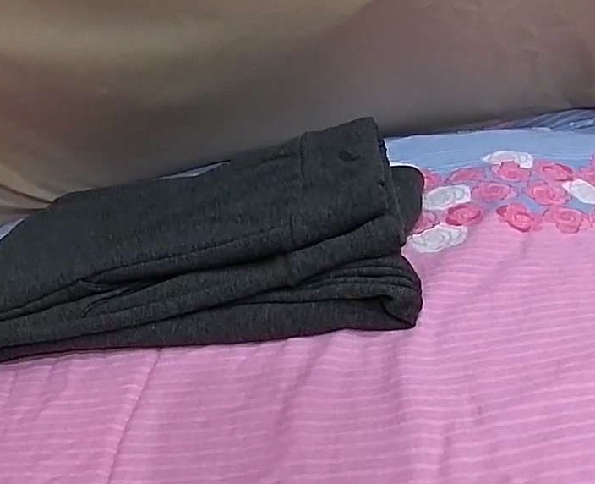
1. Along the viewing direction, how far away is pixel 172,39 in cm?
37.3 centimetres.
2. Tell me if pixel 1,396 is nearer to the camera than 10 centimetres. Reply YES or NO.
NO.
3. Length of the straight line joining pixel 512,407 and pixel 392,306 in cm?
7.3 centimetres.
